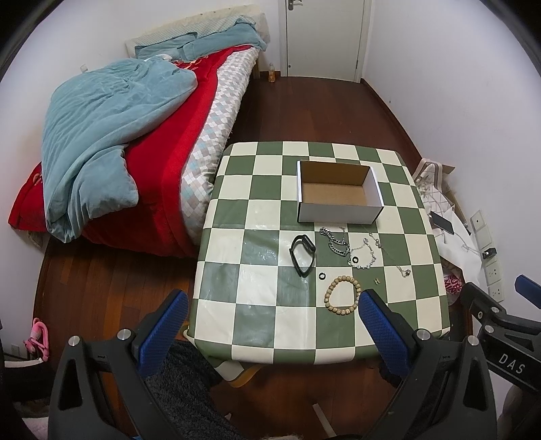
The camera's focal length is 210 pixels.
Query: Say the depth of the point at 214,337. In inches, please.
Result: around 13.4 in
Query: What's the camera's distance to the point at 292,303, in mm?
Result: around 373 mm
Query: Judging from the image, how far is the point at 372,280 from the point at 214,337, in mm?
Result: around 334 mm
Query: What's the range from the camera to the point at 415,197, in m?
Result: around 0.482 m
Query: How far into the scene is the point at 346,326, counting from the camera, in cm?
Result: around 34.3 cm
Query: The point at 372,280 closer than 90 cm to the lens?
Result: yes
